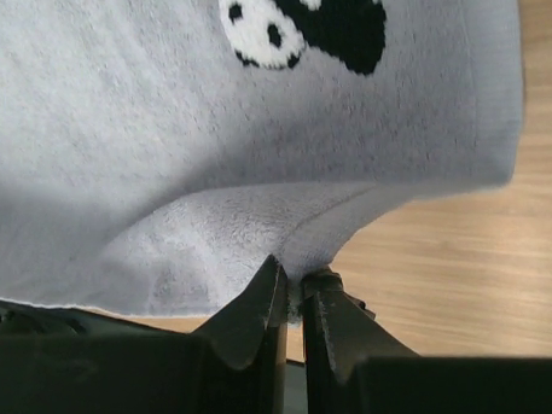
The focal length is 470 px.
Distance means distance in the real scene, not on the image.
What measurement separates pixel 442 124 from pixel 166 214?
162 millimetres

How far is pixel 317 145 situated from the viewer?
207mm

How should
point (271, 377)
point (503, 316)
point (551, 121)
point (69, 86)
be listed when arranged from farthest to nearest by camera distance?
point (69, 86), point (503, 316), point (551, 121), point (271, 377)

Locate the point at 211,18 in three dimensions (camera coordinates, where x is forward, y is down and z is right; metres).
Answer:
(0.191, -0.076, -0.026)

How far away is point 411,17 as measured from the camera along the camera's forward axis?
6.07 inches

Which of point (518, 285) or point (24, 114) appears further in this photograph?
point (24, 114)

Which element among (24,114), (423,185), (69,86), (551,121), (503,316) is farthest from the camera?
(24,114)

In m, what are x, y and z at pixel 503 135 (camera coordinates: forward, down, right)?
(0.165, -0.026, 0.082)

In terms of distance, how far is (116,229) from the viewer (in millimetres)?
331

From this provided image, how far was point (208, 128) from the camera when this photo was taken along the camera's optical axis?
0.232 meters

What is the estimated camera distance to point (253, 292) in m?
0.105

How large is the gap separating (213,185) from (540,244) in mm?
160

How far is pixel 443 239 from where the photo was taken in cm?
21.1

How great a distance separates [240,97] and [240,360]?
161 millimetres

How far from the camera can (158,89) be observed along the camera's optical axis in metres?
0.230

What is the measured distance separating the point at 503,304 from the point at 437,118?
105mm

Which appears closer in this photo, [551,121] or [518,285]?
[551,121]

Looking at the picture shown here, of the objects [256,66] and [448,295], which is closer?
[256,66]

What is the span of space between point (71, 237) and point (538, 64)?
326 millimetres

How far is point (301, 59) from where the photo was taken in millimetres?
184

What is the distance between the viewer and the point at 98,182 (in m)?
0.312

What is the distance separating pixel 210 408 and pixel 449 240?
0.184 meters

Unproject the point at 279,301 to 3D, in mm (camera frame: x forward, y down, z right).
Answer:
(110, 22, 1)
